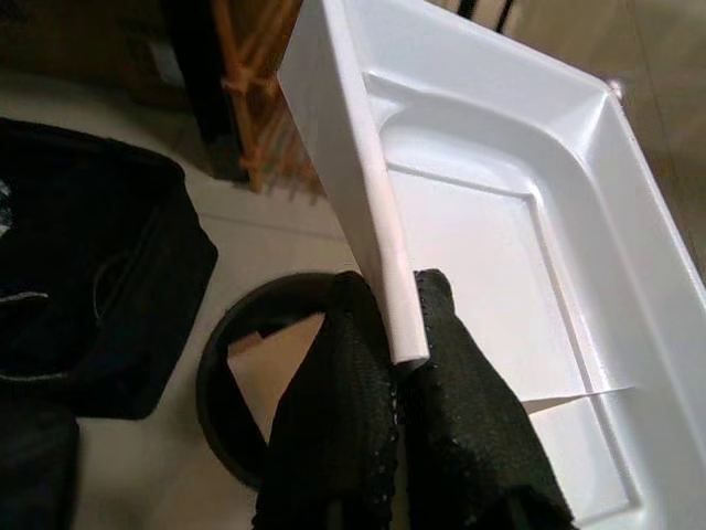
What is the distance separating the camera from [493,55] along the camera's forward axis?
5.92 inches

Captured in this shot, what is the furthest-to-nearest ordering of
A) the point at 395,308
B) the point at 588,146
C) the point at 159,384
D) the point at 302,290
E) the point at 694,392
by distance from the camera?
the point at 159,384 > the point at 302,290 > the point at 588,146 > the point at 694,392 > the point at 395,308

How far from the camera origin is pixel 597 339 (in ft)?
0.547

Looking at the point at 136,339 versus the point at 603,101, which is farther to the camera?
the point at 136,339

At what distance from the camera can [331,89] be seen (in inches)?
3.57

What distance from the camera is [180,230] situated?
0.622 meters

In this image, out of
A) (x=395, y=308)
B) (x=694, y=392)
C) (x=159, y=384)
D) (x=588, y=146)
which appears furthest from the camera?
(x=159, y=384)

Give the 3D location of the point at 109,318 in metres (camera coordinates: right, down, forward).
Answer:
(-0.278, 0.065, 0.505)

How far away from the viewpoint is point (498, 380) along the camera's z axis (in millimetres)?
63

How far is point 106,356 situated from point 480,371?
1.791ft

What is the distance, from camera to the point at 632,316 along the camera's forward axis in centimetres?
16.0

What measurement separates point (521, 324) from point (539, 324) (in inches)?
0.41

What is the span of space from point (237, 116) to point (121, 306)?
0.341m

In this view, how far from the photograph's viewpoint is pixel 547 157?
0.178 meters

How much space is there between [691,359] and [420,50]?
135 millimetres

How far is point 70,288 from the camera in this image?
55.9 cm

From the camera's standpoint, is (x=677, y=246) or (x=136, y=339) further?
(x=136, y=339)

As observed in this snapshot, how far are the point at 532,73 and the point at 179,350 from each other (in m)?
0.662

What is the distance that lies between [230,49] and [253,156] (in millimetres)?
212

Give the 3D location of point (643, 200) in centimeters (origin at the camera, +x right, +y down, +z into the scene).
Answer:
(11.0, -2.3, 16.7)

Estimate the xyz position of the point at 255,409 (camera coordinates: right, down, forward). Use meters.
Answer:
(-0.111, 0.167, 0.504)

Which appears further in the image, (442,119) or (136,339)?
(136,339)

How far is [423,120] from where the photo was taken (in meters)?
0.154
